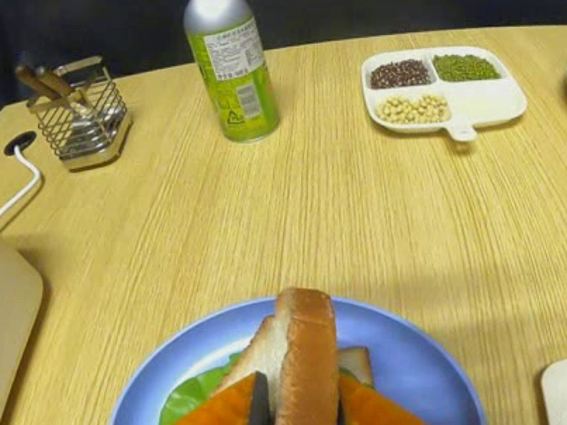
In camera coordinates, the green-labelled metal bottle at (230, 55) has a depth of 379 mm.
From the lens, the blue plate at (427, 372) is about 232 mm away.
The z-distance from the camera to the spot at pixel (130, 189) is 434 mm.
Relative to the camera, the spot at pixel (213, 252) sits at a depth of 352 mm.
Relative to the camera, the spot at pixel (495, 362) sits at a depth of 240 mm.
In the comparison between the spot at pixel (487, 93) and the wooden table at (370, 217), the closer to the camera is the wooden table at (370, 217).
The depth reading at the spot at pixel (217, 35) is 362 mm.
